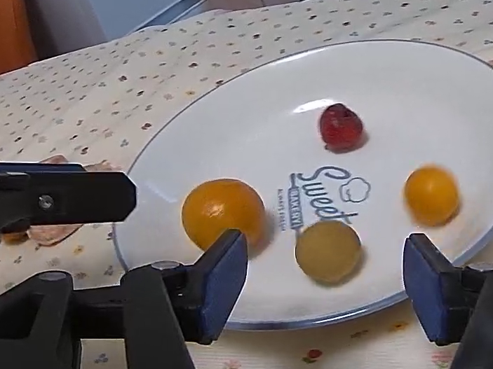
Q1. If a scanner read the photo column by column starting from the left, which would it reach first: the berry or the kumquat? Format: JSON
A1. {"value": "the berry"}

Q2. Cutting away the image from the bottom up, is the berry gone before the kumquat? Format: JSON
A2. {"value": "no"}

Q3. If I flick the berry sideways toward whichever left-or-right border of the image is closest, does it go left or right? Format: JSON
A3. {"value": "right"}

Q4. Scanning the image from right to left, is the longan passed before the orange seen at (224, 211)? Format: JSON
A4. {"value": "yes"}

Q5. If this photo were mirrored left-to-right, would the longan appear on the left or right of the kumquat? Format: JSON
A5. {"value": "right"}

